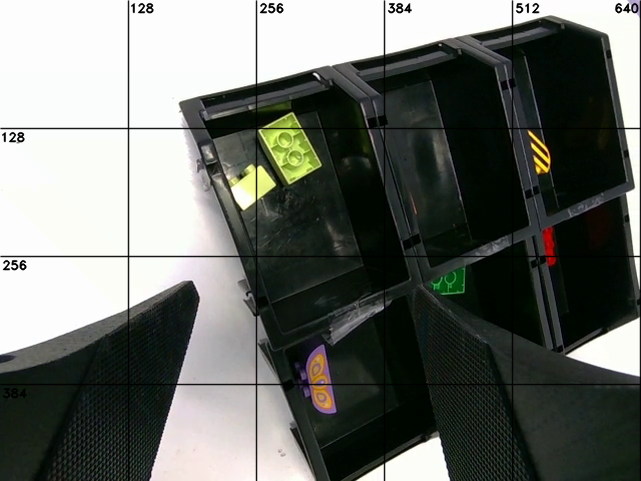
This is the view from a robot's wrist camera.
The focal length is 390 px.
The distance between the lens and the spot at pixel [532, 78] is 40.5 centimetres.
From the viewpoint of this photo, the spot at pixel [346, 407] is 37.3 centimetres away.
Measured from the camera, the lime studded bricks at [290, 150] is 30.7 centimetres away.
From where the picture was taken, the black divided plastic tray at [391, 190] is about 27.7 centimetres away.
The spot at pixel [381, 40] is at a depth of 35.0 centimetres.
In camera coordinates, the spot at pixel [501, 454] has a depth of 7.5 centimetres.
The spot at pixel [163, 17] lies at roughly 29.1 centimetres from the camera.
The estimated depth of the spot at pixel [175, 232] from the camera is 30.9 centimetres.
